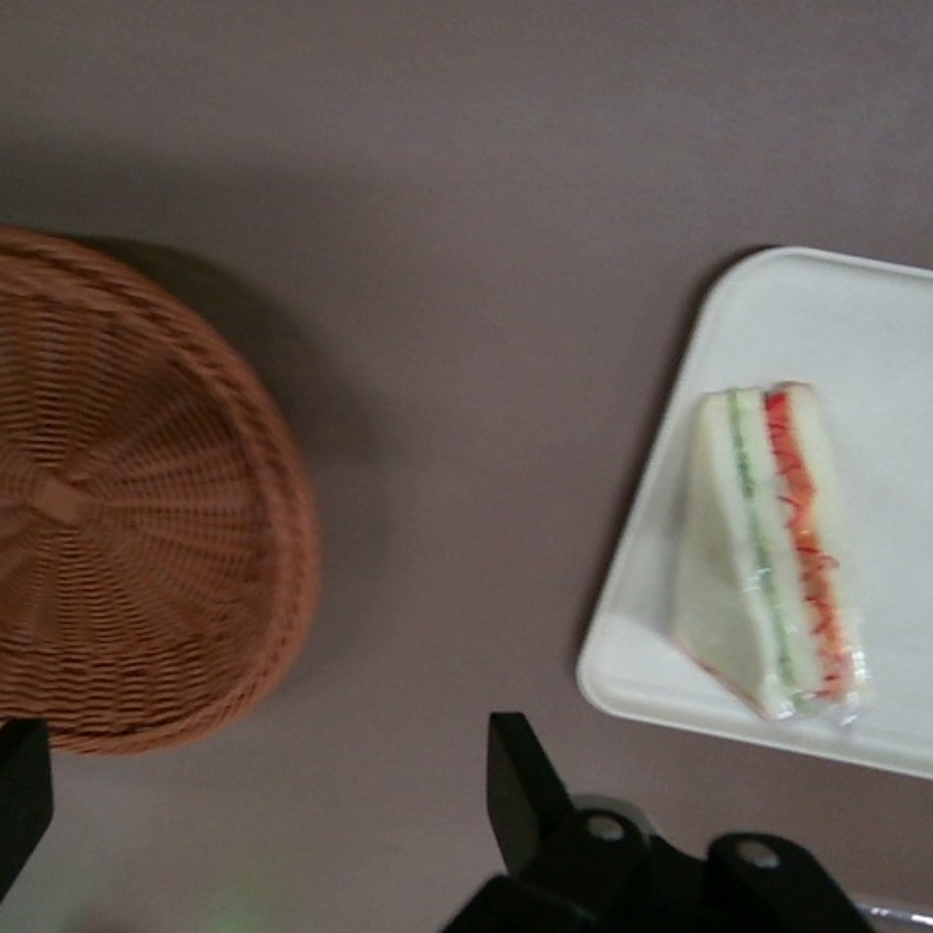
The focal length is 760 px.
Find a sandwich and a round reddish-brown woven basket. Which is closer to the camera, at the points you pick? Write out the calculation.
Sandwich: at (770, 554), depth ≈ 34.9 cm
Round reddish-brown woven basket: at (34, 488), depth ≈ 41.0 cm
Compare the depths: 34.9 < 41.0
Closer to the camera: sandwich
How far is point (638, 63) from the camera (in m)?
0.310
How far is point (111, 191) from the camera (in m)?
0.355
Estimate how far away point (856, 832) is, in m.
0.465
